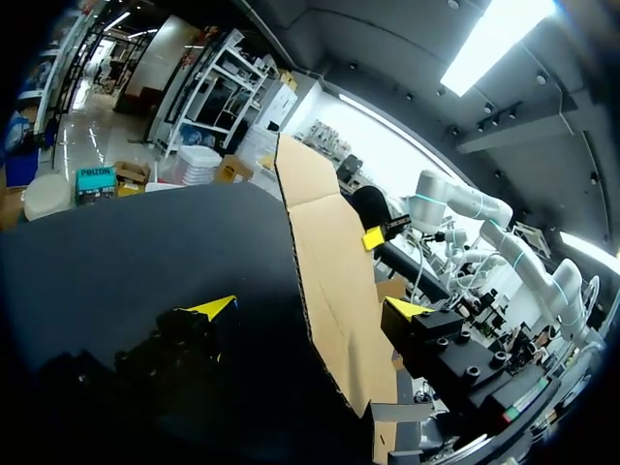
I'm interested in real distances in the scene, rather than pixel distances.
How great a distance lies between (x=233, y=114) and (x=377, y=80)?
3.309 meters

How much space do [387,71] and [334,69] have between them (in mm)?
1453

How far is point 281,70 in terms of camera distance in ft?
10.471

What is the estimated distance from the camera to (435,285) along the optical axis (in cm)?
123.2

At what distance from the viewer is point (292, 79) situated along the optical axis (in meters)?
3.587

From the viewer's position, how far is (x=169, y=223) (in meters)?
0.308

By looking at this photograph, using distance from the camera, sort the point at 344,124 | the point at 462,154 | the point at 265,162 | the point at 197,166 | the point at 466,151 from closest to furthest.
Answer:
the point at 265,162, the point at 197,166, the point at 466,151, the point at 462,154, the point at 344,124

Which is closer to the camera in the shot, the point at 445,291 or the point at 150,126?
the point at 445,291

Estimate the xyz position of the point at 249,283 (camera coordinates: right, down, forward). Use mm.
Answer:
(-103, 93, 320)

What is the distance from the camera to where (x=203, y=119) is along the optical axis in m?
2.390

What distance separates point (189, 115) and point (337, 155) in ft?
11.366

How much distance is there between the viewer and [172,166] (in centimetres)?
150.5

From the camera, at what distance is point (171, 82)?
183.7cm

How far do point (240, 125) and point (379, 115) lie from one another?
3.036 meters

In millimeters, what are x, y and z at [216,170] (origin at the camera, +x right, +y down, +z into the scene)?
(-924, -559, 1783)

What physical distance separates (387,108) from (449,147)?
164.7 cm

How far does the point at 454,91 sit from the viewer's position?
1.395 meters

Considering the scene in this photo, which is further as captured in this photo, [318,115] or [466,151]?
[318,115]

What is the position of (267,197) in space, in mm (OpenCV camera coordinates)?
(-161, -112, 735)

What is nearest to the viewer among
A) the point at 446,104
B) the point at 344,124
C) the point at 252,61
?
the point at 252,61

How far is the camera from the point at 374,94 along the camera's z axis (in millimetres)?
3811

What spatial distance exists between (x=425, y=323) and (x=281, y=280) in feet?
1.100

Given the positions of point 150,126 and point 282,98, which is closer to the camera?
point 150,126
